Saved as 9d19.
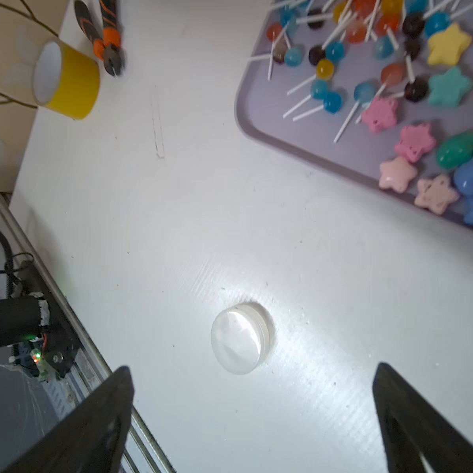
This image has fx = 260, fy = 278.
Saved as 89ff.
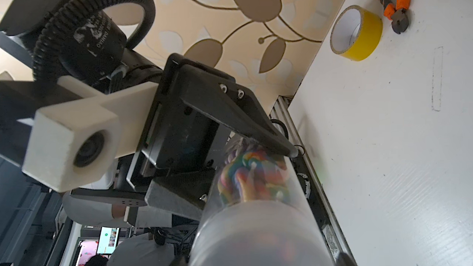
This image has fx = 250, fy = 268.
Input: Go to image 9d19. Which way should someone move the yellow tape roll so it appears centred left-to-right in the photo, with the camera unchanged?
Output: Right.
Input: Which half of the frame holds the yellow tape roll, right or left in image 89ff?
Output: Right.
